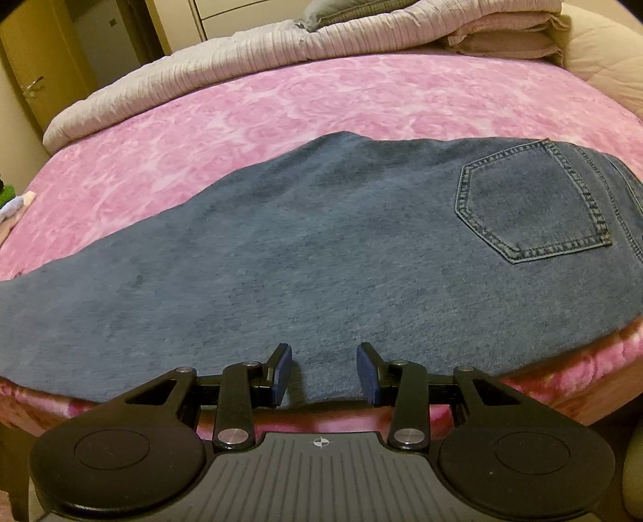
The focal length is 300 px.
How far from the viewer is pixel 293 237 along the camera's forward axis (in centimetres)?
23.1

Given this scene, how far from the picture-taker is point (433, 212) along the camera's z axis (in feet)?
0.729

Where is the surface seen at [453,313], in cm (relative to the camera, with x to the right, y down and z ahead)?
(8.1, 2.1, 17.2)

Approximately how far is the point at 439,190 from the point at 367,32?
680 millimetres

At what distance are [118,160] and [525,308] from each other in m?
0.726

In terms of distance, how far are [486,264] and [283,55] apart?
76.9 centimetres

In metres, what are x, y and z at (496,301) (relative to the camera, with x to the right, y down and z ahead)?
(0.112, 0.014, 0.171)

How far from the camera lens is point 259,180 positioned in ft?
0.928

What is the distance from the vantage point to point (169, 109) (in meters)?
0.641

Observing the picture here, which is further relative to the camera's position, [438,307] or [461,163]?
[461,163]

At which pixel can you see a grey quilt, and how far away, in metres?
[281, 43], 0.614 metres

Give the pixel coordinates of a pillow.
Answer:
(354, 10)

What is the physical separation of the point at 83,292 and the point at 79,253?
8.7cm

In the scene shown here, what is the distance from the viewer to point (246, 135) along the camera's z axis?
426 mm

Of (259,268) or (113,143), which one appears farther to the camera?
(113,143)

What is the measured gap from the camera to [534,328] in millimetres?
155

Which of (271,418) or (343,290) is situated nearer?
(271,418)

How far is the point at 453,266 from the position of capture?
0.192 m

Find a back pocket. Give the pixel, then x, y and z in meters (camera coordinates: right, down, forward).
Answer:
(534, 200), at (0.176, -0.066, 0.198)

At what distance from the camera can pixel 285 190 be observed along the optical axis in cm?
27.4
